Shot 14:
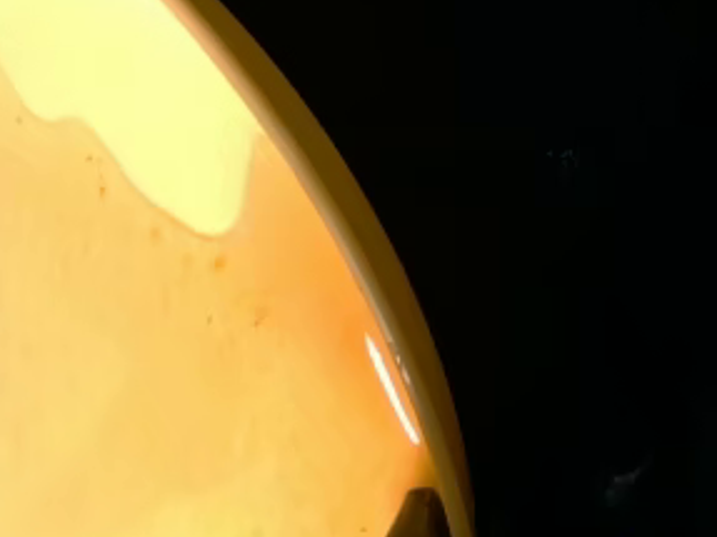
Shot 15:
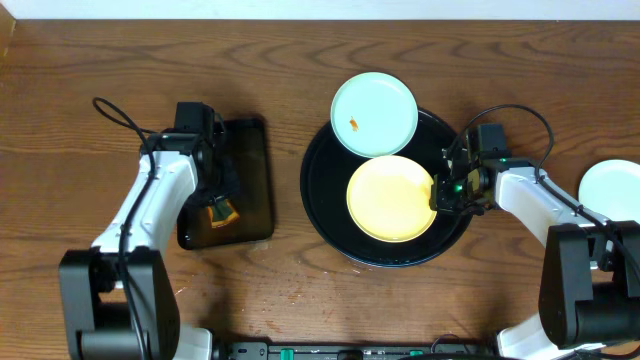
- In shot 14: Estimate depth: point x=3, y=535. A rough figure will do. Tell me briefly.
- The z-distance from the camera to point x=3, y=535 is 0.13 m.
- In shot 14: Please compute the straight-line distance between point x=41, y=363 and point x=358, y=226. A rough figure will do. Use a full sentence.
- In the real scene, point x=41, y=363 and point x=358, y=226 are separated by 0.05 m, point to point.
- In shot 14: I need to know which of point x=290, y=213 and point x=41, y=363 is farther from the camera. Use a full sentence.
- Of point x=290, y=213 and point x=41, y=363, the one farther from the camera is point x=41, y=363.
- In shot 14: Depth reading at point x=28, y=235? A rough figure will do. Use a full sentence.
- The distance from the camera to point x=28, y=235 comes out to 0.11 m.
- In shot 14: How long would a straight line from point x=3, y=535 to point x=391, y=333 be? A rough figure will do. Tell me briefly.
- As the crow flies, point x=3, y=535 to point x=391, y=333 is 0.08 m.
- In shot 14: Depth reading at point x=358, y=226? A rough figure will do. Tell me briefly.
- Along the camera's viewing axis, point x=358, y=226 is 0.09 m out.
